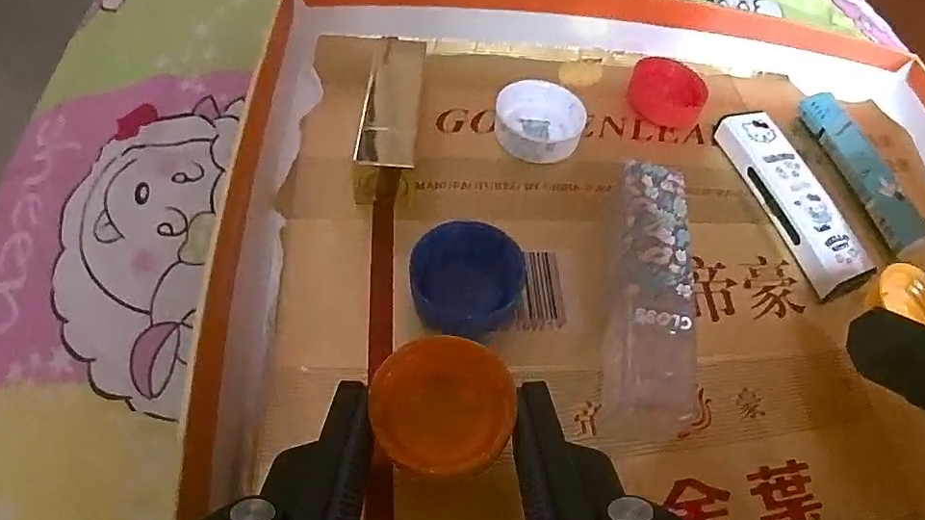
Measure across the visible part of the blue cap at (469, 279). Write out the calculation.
True size ≈ 3.1 cm
Edges: (408, 266), (526, 292)
Size in the image = sqrt((526 - 408)^2 + (292 - 266)^2) = 121 px
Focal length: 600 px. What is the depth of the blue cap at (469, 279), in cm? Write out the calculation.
Depth = focal length * true size / size in the image = 600 * 3.1 / 121 = 15.4 cm
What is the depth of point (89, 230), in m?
0.171
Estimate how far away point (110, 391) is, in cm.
14.2
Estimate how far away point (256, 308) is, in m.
0.153
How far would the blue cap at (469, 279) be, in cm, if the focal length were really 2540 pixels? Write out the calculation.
Depth = focal length * true size / size in the image = 2540 * 3.1 / 121 = 65.1 cm
